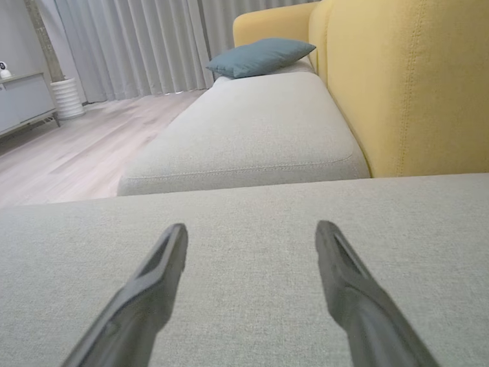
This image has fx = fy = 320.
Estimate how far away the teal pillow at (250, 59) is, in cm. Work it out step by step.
True span ~ 53.2 cm
Edges: (214, 71), (308, 43)
Span in the image = sqrt((308 - 214)**2 + (71 - 43)**2) = 98 px
Distance from the camera = focal length * true span / span in the image = 320 * 53.2 / 98 = 173.7 cm
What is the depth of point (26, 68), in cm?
302.4
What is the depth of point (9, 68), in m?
2.836
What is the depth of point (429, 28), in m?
0.458
